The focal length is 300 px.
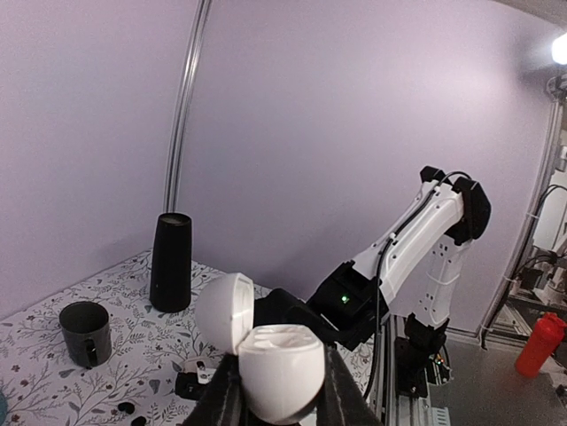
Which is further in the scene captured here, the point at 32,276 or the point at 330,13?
the point at 330,13

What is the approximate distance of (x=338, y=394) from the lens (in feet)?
0.219

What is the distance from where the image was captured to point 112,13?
498mm

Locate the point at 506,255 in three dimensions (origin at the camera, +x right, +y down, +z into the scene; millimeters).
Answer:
(604, 122, 648)

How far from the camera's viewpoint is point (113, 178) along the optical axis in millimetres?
675

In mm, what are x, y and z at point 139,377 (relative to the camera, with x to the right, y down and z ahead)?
(-241, 287, 423)

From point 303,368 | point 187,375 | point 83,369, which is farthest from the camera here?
point 83,369

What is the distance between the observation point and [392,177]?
71.8cm

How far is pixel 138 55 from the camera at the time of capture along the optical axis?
62.6 cm

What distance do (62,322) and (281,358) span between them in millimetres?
511

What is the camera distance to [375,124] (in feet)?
2.319

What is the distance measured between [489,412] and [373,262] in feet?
1.598

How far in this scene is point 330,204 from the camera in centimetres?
78.2

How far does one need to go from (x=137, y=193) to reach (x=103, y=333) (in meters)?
0.459

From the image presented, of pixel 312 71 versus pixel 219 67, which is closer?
pixel 312 71

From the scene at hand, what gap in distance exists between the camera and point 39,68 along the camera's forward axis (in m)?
0.393

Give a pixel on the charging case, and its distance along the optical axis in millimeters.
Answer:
(276, 359), 67 millimeters

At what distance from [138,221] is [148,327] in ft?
1.181
